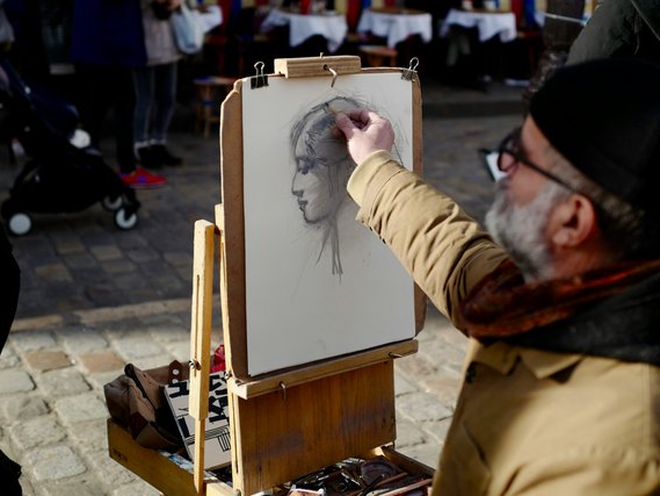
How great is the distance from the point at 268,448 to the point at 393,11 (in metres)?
9.81

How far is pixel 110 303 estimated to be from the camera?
521 cm

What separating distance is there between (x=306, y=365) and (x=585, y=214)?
125cm

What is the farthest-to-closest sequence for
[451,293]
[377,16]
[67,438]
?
[377,16] → [67,438] → [451,293]

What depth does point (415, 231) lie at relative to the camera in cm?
223

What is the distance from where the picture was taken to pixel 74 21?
707 centimetres

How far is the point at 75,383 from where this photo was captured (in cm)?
426

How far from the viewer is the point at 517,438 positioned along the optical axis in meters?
1.50

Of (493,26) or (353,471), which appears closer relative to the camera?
(353,471)

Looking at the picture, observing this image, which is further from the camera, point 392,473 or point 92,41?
point 92,41

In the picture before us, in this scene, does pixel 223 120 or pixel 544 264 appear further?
pixel 223 120

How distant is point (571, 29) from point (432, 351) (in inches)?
81.0

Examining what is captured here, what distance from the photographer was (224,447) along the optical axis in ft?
8.91

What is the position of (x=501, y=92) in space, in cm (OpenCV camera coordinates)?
(206, -186, 1266)

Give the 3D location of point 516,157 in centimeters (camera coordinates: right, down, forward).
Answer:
(28, -14, 159)

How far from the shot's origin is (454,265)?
7.04 ft

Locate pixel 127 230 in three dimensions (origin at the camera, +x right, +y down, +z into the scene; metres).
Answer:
(-1.25, -0.11, 6.43)

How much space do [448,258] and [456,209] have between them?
0.16m

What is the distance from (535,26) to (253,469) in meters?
11.7

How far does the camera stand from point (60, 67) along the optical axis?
10665 mm

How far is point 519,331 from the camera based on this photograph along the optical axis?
1568 millimetres

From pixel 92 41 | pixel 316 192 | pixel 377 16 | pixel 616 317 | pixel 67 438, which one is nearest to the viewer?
pixel 616 317

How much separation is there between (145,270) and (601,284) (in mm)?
4488
